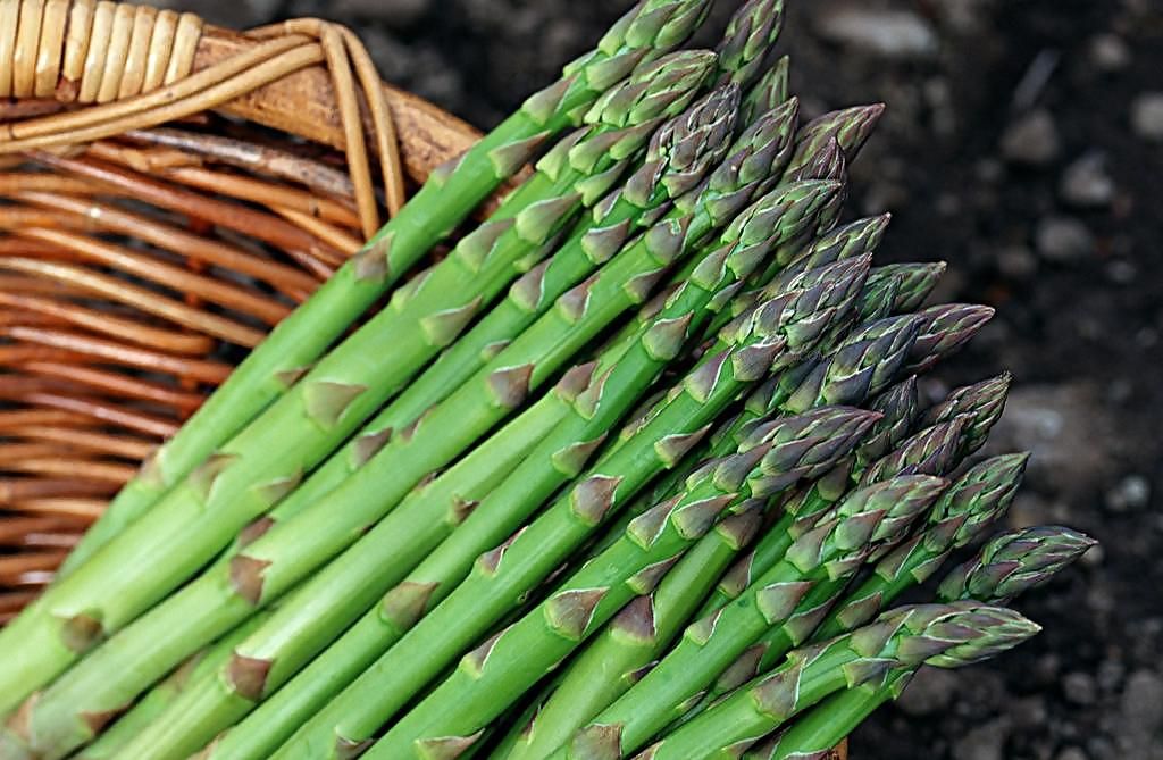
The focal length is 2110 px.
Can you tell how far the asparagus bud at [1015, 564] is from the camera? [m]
0.430 metres.
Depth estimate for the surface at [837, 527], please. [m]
Looks like 0.417 metres.
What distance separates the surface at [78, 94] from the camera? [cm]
Estimated at 50.6 centimetres.
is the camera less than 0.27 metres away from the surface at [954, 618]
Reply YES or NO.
NO.
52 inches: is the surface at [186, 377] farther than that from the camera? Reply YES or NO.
NO.
